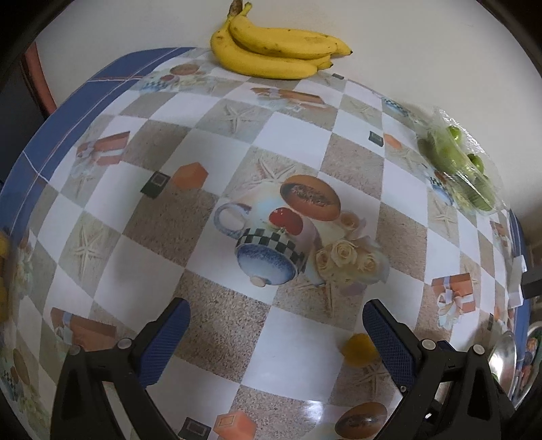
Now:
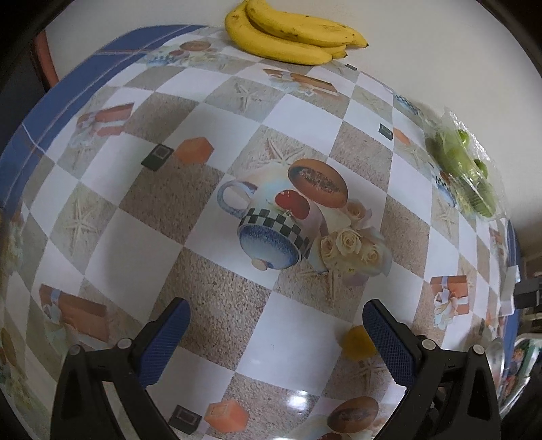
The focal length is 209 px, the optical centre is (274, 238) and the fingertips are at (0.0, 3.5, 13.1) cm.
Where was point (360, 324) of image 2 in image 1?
[361, 332]
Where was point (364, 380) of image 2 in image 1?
[370, 386]
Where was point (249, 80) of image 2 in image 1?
[237, 101]
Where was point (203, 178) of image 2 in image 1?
[200, 203]
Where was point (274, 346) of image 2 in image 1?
[276, 357]
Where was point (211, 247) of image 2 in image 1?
[211, 268]
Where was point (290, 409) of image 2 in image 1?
[296, 418]
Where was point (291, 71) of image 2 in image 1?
[279, 88]
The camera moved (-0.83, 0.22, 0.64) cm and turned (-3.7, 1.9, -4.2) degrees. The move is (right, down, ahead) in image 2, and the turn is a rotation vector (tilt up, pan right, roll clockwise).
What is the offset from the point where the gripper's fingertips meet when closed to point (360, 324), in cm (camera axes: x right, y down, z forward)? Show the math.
In image 1: (361, 332)
Lens distortion: large, but it mostly cancels out here
Corrected for the turn = (361, 332) rotated by (3.7, -1.9, 4.2) degrees = (344, 321)
Shift in x = 344 - 360 = -16 px
Pixels from centre = 344 - 274 = 70 px
Depth = (focal length · move right - pixels from centre · move ahead) / shift = (209 · (-0.83) - 70 · 0.64) / (-16) = (-173.47 - 44.8) / (-16) = -218.27 / (-16) = 13.6 cm
Right of the camera ≈ 6.4 cm
Down from the camera ≈ 6.4 cm
From the fingertips = (right, down, depth) - fingertips = (6.4, 6.4, 13.6) - (0.0, 3.5, 13.1) = (6.4, 2.9, 0.5) cm
Is that point where the fingertips would close? no
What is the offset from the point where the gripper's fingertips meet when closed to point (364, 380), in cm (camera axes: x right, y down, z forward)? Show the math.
In image 1: (370, 386)
Lens distortion: too large to triangulate
Depth by eye ≈ 12.7 cm
Right of the camera ≈ 7.2 cm
Down from the camera ≈ 11.4 cm
From the fingertips = (right, down, depth) - fingertips = (7.2, 11.4, 12.7) - (0.0, 3.5, 13.1) = (7.2, 7.9, -0.4) cm
Is that point where the fingertips would close? no
